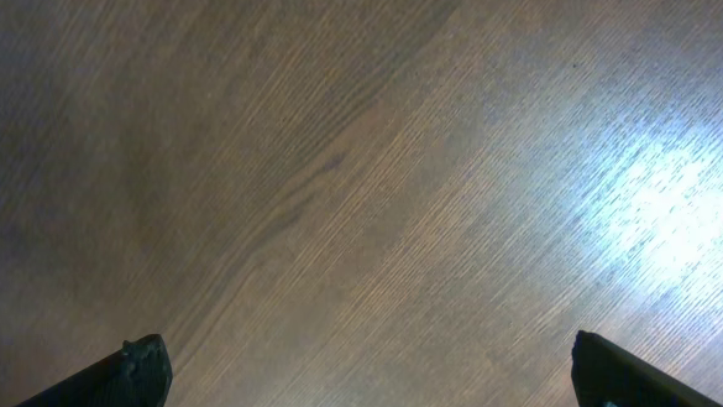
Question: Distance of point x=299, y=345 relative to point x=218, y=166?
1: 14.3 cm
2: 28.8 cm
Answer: 1: 14.3 cm

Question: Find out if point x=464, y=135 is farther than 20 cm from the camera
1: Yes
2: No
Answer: 1: Yes

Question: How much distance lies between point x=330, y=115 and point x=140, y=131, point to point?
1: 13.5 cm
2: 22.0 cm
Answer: 1: 13.5 cm

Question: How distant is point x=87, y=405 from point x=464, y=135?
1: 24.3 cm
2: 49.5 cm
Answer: 1: 24.3 cm

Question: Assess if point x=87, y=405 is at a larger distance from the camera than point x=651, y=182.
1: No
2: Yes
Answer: 1: No

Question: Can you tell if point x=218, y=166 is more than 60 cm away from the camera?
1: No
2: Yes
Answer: 1: No

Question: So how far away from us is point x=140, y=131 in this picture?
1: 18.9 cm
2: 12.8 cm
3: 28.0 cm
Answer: 3: 28.0 cm

